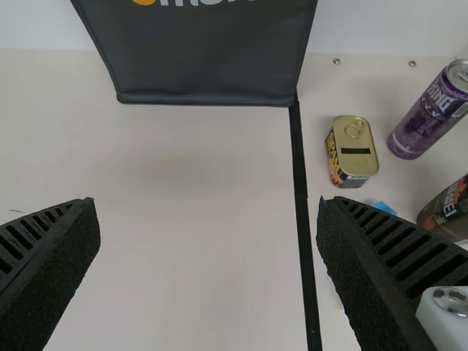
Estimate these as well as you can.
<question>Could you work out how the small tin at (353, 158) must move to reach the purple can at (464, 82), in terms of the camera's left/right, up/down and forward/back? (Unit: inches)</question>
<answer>Right by 4.1 inches, up by 3.3 inches, back by 2.9 inches.</answer>
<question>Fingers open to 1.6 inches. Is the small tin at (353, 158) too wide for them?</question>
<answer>Yes.</answer>
